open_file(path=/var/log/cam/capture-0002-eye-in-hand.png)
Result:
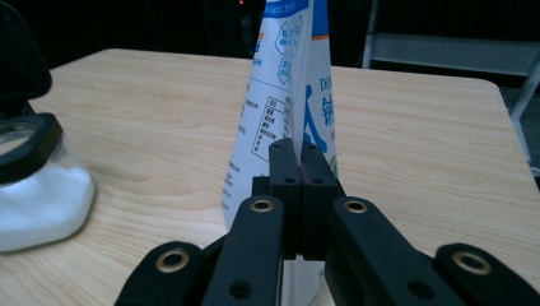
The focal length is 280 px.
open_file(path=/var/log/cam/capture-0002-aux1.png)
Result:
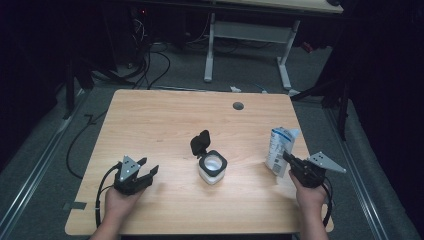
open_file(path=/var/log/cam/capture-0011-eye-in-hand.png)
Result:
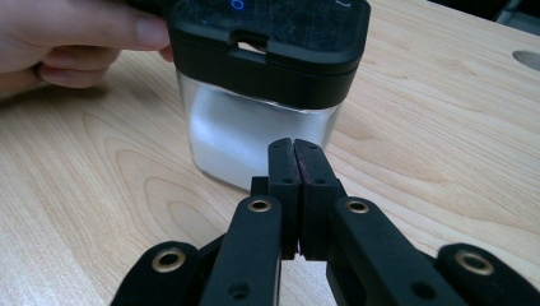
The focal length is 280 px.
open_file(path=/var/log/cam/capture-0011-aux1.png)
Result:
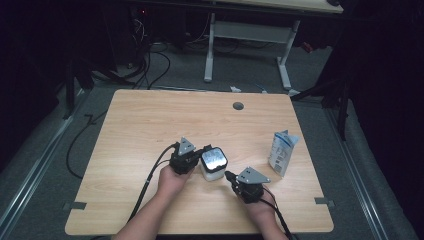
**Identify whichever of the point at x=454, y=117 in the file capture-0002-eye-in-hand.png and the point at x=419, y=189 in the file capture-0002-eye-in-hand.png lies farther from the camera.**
The point at x=454, y=117 in the file capture-0002-eye-in-hand.png.

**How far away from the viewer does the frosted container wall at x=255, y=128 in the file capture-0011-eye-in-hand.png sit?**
10.3 cm.

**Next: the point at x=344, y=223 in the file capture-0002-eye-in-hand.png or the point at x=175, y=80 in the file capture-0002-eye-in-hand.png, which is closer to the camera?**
The point at x=344, y=223 in the file capture-0002-eye-in-hand.png.

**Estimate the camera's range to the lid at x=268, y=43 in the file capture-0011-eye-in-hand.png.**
9.0 cm.

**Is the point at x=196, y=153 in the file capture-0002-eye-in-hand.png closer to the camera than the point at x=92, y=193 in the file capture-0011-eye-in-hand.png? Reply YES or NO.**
NO.

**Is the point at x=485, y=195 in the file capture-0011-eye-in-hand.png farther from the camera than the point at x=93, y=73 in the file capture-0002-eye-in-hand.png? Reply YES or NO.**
NO.

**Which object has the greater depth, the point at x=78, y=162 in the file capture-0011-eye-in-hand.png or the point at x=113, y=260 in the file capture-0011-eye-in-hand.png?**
The point at x=78, y=162 in the file capture-0011-eye-in-hand.png.

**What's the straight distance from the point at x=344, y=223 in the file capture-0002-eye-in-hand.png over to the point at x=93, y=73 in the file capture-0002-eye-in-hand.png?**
62.5 cm.

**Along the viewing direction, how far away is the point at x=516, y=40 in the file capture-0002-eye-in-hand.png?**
118.1 cm.

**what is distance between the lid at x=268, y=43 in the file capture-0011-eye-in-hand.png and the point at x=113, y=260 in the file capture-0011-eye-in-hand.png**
11.3 cm.

